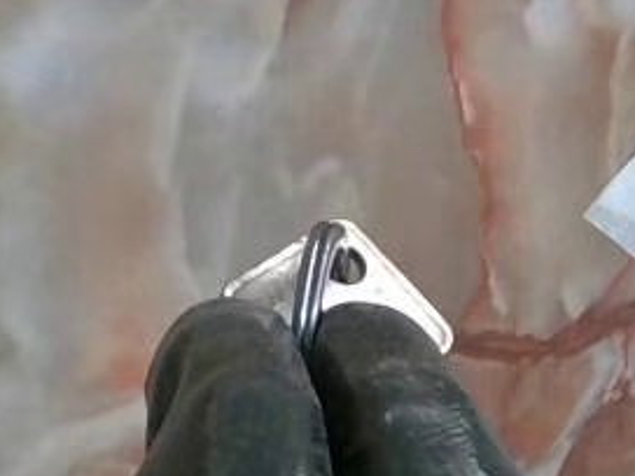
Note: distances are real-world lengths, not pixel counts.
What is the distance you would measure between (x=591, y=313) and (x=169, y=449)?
334mm

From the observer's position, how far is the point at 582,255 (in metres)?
0.358

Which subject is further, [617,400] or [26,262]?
[617,400]

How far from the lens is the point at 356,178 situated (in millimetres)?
287

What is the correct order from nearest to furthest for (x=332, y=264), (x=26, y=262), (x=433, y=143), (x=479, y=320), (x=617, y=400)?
(x=332, y=264), (x=26, y=262), (x=433, y=143), (x=479, y=320), (x=617, y=400)

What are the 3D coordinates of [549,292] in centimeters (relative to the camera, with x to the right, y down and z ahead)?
(8.4, 2.0, 35.8)

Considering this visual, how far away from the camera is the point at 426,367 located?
7.7cm

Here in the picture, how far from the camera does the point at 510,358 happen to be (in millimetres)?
364

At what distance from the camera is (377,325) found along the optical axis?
0.086m

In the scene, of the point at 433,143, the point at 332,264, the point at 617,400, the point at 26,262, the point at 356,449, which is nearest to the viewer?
the point at 356,449

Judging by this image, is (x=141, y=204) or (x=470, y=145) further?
(x=470, y=145)

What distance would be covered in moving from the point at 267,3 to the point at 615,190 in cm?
16.4

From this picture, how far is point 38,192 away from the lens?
9.31 inches

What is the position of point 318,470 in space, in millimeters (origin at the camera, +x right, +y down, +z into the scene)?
(0, 16, 64)

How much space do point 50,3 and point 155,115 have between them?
40mm

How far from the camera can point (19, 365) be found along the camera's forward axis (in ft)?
0.833

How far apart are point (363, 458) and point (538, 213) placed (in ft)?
0.917

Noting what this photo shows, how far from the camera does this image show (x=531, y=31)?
298mm

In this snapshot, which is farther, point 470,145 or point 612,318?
point 612,318

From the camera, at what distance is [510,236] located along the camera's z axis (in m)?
0.334

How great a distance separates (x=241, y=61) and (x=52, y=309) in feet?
0.273

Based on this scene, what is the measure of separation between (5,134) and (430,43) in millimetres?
124

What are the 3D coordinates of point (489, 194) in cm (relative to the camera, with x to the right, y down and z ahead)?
(5.5, -1.4, 31.9)
